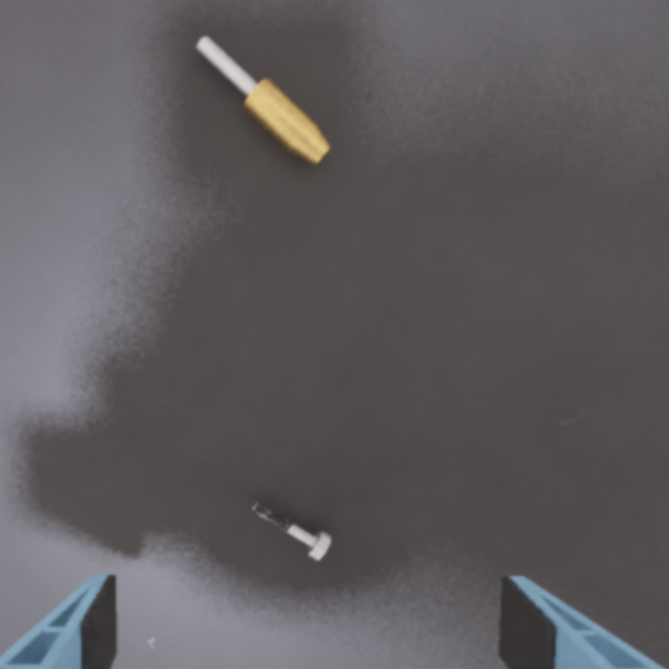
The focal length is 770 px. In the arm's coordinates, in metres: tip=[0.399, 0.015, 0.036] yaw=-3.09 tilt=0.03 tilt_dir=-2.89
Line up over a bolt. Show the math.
Bolt: pixel (295, 531)
Going straight down, the gripper lands at: (291, 545)
Gap right in the image ~ 0.000 m
Gap up in the image ~ 0.006 m
Image right, in the arm's axes = (cos(yaw), sin(yaw)) = (cos(-3.09), sin(-3.09)) = (-0.999, -0.052)
Image up, in the arm's axes = (-sin(yaw), cos(yaw)) = (0.052, -0.999)
Move = gap right * image right + gap up * image up = 0.000 * (-0.999, -0.052) + 0.006 * (0.052, -0.999) = (0.000, -0.006) m
New position = tip + move = (0.399, 0.015) + (0.000, -0.006) = (0.399, 0.009) m
Length of the move = sqrt(0.000**2 + (-0.006)**2) = 0.006 m
Lined up before moving (within 0.02 m)? 0.006 < 0.02, so yes
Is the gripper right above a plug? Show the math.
Plug: pixel (270, 107)
Going straight down, the gripper lands at: (291, 545)
Gap right in the image ~ -0.007 m
Gap up in the image ~ 0.111 m
Image right, in the arm's axes = (cos(yaw), sin(yaw)) = (cos(-3.09), sin(-3.09)) = (-0.999, -0.052)
Image up, in the arm's axes = (-sin(yaw), cos(yaw)) = (0.052, -0.999)
Move = gap right * image right + gap up * image up = -0.007 * (-0.999, -0.052) + 0.111 * (0.052, -0.999) = (0.013, -0.111) m
New position = tip + move = (0.399, 0.015) + (0.013, -0.111) = (0.412, -0.096) m
Length of the move = sqrt(0.013**2 + (-0.111)**2) = 0.112 m
Lined up (within 0.02 m)? 0.112 >= 0.02, so no
